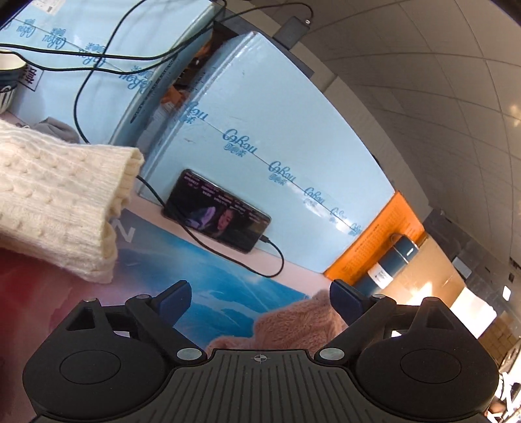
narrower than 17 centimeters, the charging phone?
yes
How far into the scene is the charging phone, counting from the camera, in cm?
about 33.8 centimeters
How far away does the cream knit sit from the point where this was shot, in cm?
about 11.6 centimeters
